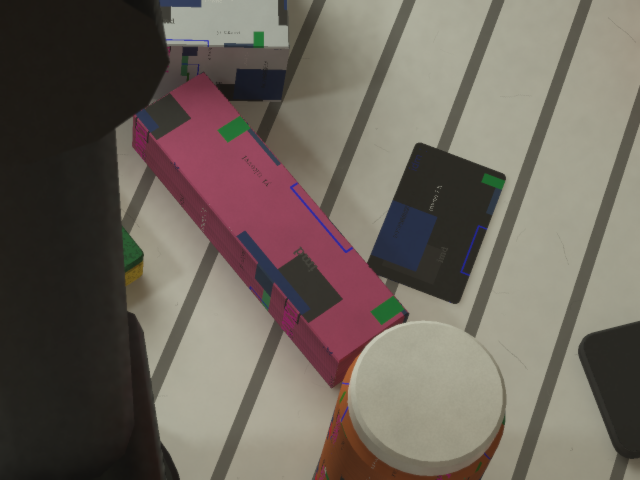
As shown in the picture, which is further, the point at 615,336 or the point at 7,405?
the point at 615,336

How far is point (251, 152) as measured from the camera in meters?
1.043

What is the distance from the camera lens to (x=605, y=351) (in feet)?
3.426

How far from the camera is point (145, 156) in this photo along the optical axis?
3.506ft

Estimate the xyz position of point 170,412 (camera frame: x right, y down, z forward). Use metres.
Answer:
(-0.077, 0.089, 1.013)

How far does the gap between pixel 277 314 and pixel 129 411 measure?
8.78 inches

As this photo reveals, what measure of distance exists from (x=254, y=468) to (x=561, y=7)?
33.8 centimetres

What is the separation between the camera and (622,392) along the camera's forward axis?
103.5cm

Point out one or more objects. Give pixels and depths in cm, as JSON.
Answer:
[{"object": "jar", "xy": [416, 408], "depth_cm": 87.3}, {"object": "box", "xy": [265, 226], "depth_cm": 102.5}]

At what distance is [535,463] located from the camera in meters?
1.021

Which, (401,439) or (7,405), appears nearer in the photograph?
(7,405)

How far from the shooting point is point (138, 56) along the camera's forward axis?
0.491 m

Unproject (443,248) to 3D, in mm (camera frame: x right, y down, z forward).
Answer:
(67, 5, 1070)

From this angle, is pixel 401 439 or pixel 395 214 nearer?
pixel 401 439

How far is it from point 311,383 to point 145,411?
0.596 ft

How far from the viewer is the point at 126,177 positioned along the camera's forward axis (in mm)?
1070

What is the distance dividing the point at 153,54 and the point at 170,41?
55.6 centimetres

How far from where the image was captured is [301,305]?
1007 millimetres
